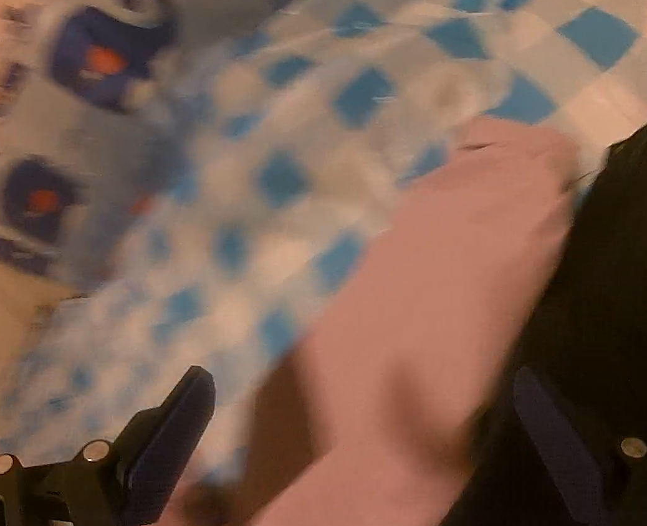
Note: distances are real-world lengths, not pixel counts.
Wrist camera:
Operator: How far are point (137, 339) and point (531, 402) from each other?
Robot: 61 centimeters
Operator: Is point (406, 164) nearer than 13 centimeters to the camera or not?
Robot: nope
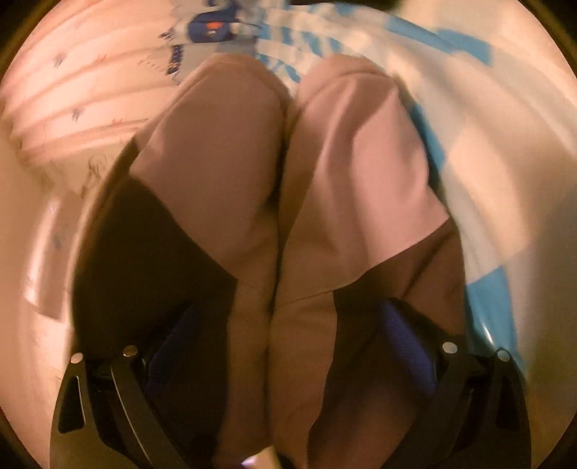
Operator: How far are point (159, 91) and point (153, 98) from each other?
Robot: 5 centimeters
Operator: Is point (153, 98) nearer than 200 centimeters to the camera or not?
Robot: yep
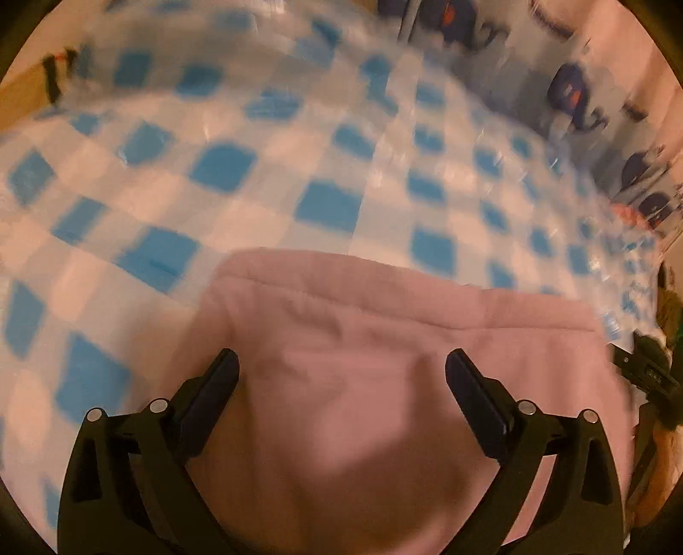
Operator: How far are point (260, 316) and point (390, 397) from each other?
Robot: 9 centimeters
Operator: Is point (390, 397) nearer than 31 centimeters to the camera or not?
Robot: yep
